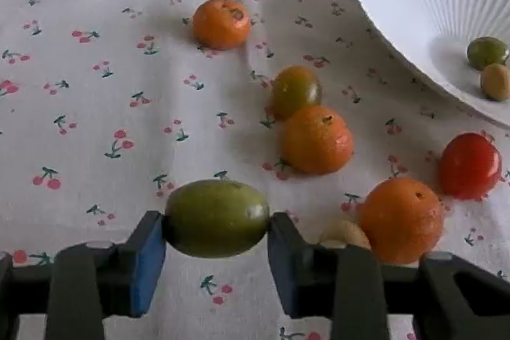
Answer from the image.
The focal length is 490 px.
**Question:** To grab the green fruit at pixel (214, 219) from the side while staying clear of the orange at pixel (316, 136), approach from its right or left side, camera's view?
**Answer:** left

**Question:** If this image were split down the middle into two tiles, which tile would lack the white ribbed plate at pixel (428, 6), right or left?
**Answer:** left

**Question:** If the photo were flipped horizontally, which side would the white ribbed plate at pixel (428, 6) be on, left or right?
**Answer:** left

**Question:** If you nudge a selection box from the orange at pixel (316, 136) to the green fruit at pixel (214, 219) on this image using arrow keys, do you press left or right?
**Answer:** left

